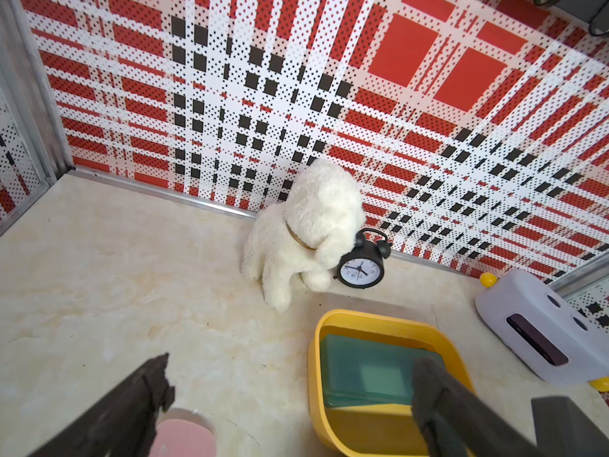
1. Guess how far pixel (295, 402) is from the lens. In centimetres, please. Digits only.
35.0
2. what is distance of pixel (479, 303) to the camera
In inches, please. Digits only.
23.4
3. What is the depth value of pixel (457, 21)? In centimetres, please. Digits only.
34.7
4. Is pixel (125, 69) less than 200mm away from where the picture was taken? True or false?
false
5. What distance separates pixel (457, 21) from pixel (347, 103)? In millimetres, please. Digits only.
163
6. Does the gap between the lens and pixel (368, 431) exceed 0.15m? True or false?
true
